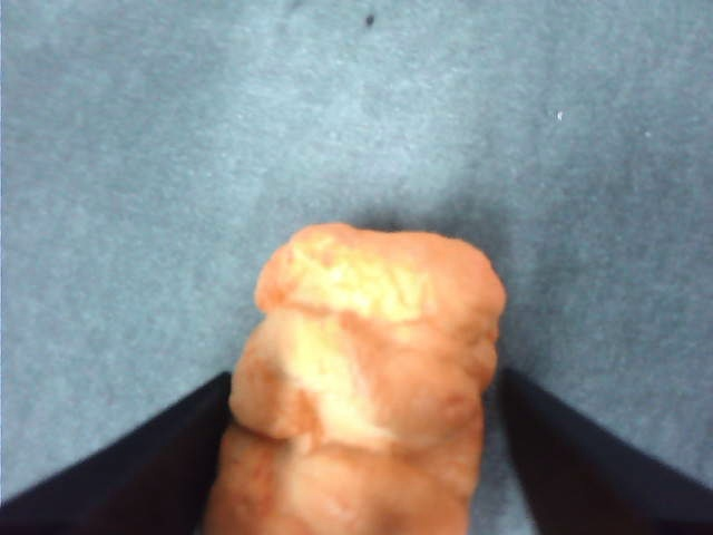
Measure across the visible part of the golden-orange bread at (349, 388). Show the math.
Actual size ≈ 5.1 cm
Endpoints: (235, 370), (482, 409)
Size in pixels = √((482 - 235)² + (409 - 370)²) = 250 px
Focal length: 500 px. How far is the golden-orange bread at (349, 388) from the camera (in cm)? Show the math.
Distance from the camera = focal length × actual size / size in pixels = 500 × 5.1 / 250 = 10.2 cm
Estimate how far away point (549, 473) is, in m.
0.094
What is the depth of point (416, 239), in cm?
10.8
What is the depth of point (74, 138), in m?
0.152
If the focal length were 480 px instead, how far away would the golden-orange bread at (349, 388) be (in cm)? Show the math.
Distance from the camera = focal length × actual size / size in pixels = 480 × 5.1 / 250 = 9.8 cm
